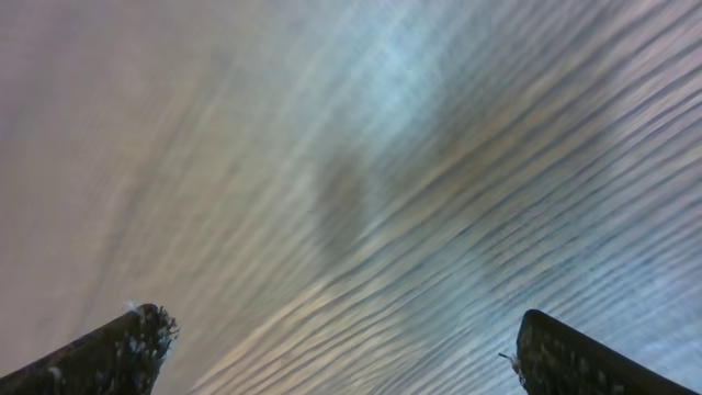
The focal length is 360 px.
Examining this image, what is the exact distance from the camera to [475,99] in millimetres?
155

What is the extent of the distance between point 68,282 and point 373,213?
24.1 centimetres

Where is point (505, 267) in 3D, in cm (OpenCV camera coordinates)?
(7.6, 3.4, 17.1)

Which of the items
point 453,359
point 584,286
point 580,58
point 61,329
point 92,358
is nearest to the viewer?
point 92,358

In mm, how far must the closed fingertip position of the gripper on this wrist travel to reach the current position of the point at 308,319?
124

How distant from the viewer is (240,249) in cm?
21.1

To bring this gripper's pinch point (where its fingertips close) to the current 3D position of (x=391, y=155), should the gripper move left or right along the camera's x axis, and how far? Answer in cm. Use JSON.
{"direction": "right", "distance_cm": 2.1}

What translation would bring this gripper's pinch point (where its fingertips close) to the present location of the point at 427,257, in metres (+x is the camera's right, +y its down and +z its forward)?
(0.040, -0.004, 0.086)

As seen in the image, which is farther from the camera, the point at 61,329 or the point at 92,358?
the point at 61,329

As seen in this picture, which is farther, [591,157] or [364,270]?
[364,270]

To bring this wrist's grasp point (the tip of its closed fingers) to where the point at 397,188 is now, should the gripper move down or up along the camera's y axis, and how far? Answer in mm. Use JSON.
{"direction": "up", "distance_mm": 39}

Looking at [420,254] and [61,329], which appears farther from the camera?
[61,329]

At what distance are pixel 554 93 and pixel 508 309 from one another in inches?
4.07

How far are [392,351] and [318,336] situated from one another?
0.145 feet

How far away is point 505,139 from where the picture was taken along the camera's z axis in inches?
6.15

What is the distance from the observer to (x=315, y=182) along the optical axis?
18.6 cm

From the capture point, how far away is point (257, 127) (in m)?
0.187

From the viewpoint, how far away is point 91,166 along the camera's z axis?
0.741 feet

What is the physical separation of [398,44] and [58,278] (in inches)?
11.46

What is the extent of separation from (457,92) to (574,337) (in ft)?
0.364

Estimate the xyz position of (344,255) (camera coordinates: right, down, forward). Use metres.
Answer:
(-0.002, 0.032, 0.193)

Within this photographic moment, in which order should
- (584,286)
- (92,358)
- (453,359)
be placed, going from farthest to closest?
1. (453,359)
2. (584,286)
3. (92,358)

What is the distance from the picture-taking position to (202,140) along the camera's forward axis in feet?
0.650

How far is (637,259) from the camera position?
0.154 metres

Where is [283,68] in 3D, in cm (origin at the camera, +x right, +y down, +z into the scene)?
(-3.2, -6.3, 17.5)

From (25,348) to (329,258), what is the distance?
29.6cm

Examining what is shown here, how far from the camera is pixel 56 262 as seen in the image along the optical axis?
10.20 inches
